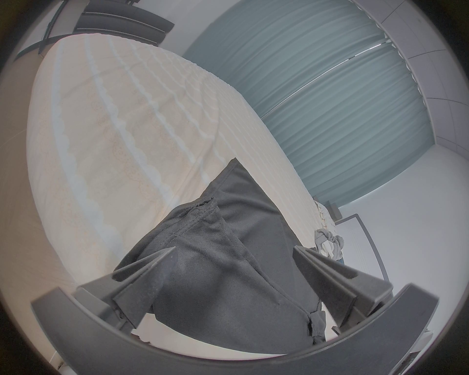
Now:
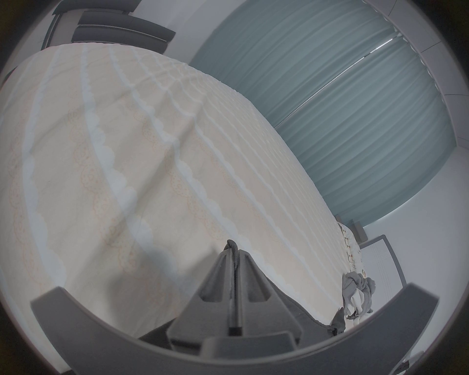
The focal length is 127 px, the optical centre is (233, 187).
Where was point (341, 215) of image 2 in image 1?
[318, 196]
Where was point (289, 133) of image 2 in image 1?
[273, 123]
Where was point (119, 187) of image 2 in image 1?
[205, 135]
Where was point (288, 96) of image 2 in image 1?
[275, 90]
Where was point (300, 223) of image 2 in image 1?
[276, 178]
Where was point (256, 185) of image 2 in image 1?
[250, 150]
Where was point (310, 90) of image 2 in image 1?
[294, 87]
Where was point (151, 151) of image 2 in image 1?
[209, 125]
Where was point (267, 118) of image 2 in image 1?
[254, 109]
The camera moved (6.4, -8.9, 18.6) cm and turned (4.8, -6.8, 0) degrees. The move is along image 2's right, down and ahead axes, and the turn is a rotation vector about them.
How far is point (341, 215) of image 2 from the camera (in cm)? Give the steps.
Same point in image 1: (318, 196)
Lens distortion: too large to triangulate
Depth by eye ≈ 130.7 cm
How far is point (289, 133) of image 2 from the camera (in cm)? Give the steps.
Same point in image 1: (273, 123)
Lens distortion: too large to triangulate
Depth by eye ≈ 125.3 cm
